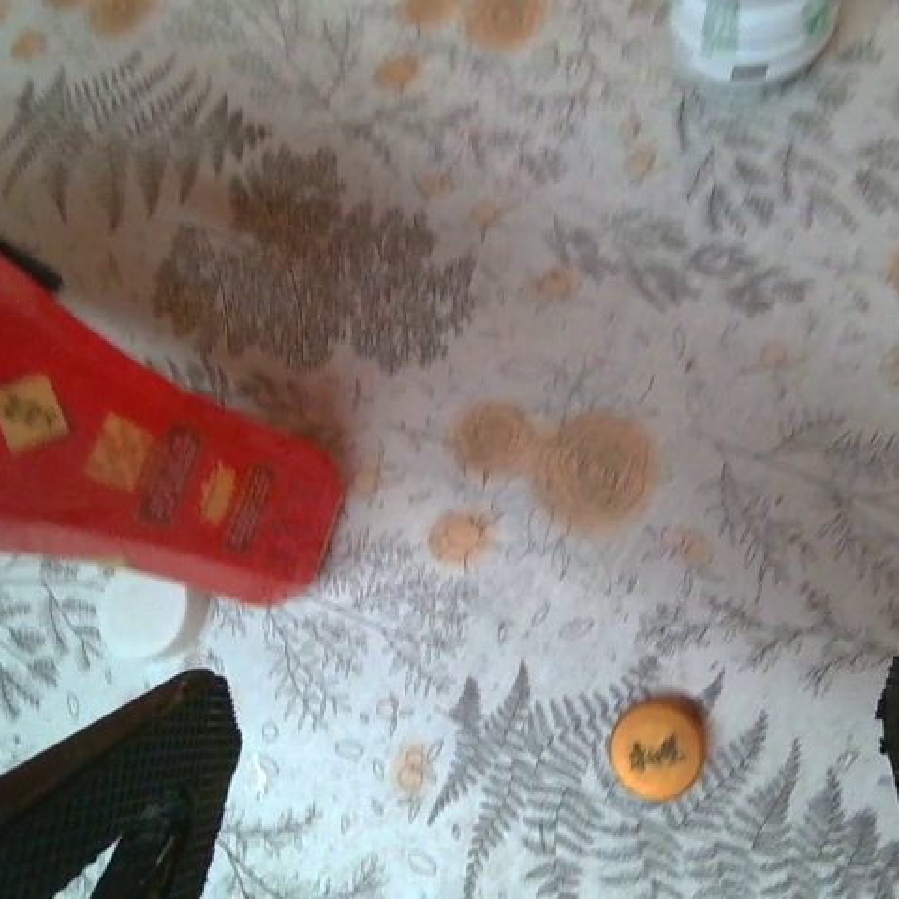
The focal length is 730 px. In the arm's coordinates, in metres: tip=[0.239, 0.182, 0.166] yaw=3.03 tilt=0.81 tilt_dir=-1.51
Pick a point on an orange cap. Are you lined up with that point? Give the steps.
Orange cap: pixel (656, 748)
Going straight down, the gripper lands at: (639, 699)
Offset right in the picture: about 0.005 m
Offset up in the picture: about -0.015 m
Picture right, in the arm's axes = (cos(yaw), sin(yaw)) = (cos(3.03), sin(3.03)) = (-0.994, 0.111)
Picture up, in the arm's axes = (-sin(yaw), cos(yaw)) = (-0.111, -0.994)
Move = offset right * picture right + offset up * picture up = 0.005 * (-0.994, 0.111) + (-0.015) * (-0.111, -0.994) = (-0.003, 0.015) m
New position = tip + move = (0.239, 0.182) + (-0.003, 0.015) = (0.236, 0.197) m
Length of the move = sqrt((-0.003)^2 + 0.015^2) = 0.015 m
Lined up (within 0.02 m)? 0.015 < 0.02, so yes
